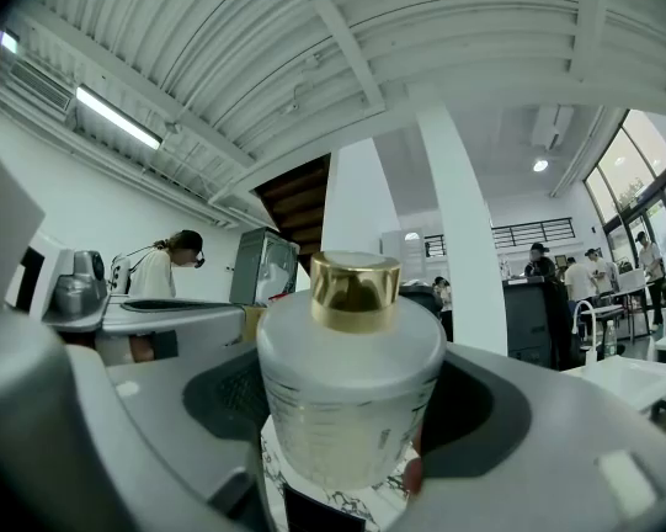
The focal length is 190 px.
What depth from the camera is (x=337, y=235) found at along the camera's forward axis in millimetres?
1454

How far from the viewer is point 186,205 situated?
8.297 ft

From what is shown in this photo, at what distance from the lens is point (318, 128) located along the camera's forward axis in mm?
1507

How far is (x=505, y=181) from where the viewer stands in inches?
163.04

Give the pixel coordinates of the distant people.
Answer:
(574, 272)

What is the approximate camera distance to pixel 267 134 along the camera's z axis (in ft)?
5.673

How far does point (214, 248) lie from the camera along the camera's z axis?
3.232 m

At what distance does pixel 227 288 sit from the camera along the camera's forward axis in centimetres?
335.8

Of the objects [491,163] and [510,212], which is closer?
[491,163]

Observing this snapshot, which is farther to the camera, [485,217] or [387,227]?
[387,227]

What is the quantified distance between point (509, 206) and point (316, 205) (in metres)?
6.403

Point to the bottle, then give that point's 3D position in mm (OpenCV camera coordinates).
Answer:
(350, 392), at (4, 36, 48)

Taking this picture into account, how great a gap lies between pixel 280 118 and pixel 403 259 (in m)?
2.057

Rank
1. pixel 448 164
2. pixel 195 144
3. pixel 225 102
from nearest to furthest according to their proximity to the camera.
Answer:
pixel 448 164, pixel 225 102, pixel 195 144

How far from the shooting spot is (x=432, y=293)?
104.3 centimetres

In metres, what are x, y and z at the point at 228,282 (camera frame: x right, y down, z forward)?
(-2.002, 0.334, 3.385)

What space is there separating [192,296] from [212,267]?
616mm

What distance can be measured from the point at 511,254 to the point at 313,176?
236.84 inches

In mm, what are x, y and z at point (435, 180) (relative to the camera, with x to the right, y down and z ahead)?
(525, -442, 822)
